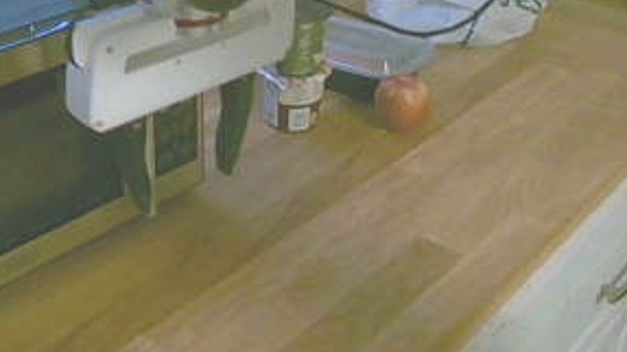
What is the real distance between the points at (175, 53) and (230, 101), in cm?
9.4
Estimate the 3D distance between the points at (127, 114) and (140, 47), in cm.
5.2
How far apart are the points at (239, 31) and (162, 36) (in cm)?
7.9
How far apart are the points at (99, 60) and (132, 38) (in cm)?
2.8
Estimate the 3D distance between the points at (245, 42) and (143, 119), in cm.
10.2
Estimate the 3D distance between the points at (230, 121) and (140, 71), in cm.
13.0
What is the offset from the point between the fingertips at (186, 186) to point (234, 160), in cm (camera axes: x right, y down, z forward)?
4.1, -2.1, 1.1
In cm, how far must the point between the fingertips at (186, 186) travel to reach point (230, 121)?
6.6
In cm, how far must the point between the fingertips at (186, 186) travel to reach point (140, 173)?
7.0
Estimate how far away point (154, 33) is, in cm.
61.4
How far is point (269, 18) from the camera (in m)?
0.693
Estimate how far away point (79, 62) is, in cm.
60.2
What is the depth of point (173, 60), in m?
0.638
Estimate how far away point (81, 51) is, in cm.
59.8
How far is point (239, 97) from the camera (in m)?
0.712
